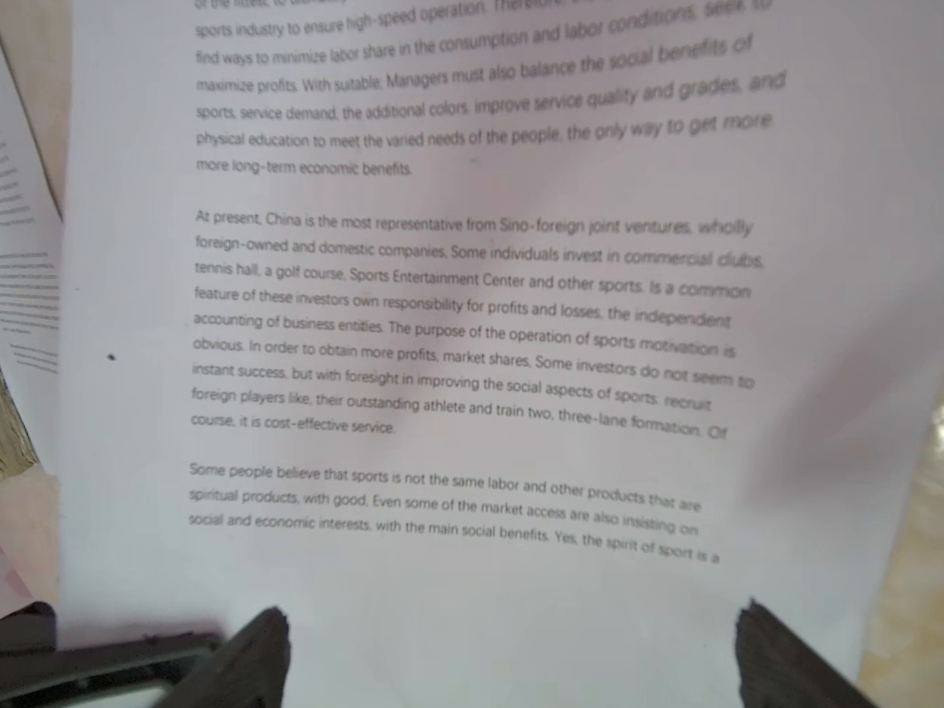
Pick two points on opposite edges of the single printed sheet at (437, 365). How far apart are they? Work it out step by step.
Physical size ≈ 23.5 cm
Edge pixels: (57, 365), (942, 365)
Size in pixels = 942 - 57 = 885 px
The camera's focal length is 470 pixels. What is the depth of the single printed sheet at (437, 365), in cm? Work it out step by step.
Distance = focal length · physical size / size in pixels = 470 · 23.5 / 885 = 12.5 cm
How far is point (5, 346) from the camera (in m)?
0.377
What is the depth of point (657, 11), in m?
0.094
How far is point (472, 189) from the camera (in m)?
0.119
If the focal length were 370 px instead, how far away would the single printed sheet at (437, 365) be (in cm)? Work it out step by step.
Distance = focal length · physical size / size in pixels = 370 · 23.5 / 885 = 9.8 cm
